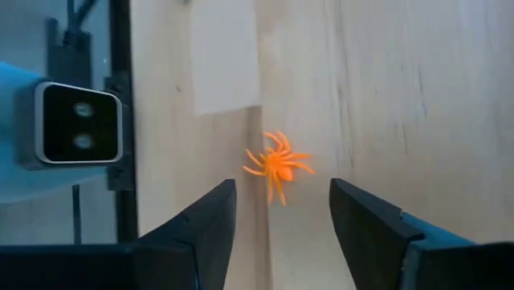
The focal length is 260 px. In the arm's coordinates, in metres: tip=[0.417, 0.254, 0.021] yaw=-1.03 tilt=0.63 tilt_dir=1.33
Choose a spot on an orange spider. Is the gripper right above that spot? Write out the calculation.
Orange spider: at (278, 166)
Going straight down, the gripper lands at: (303, 186)
Error right in the picture ~ -0.013 m
Error up in the picture ~ 0.010 m
Picture right, in the arm's axes = (cos(yaw), sin(yaw)) = (cos(-1.03), sin(-1.03)) = (0.515, -0.857)
Picture up, in the arm's axes = (-sin(yaw), cos(yaw)) = (0.857, 0.515)
Move = error right * picture right + error up * picture up = -0.013 * (0.515, -0.857) + 0.010 * (0.857, 0.515) = (0.002, 0.016) m
Goal = tip + move = (0.417, 0.254) + (0.002, 0.016) = (0.419, 0.270) m
Distance to move = sqrt(0.002**2 + 0.016**2) = 0.016 m
Lined up (within 0.02 m)? 0.016 < 0.02, so yes
